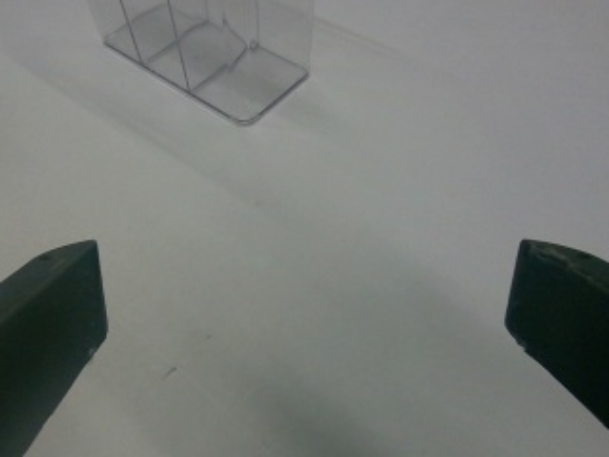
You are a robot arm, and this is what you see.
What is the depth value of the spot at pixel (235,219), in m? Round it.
0.19 metres.
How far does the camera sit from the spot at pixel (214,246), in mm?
178 millimetres.
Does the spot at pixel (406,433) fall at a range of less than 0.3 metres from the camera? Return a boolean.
True
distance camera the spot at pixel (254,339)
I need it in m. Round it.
0.16 metres.
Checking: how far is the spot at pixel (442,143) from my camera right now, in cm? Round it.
22 centimetres.
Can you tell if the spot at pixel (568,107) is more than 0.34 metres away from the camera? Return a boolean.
False
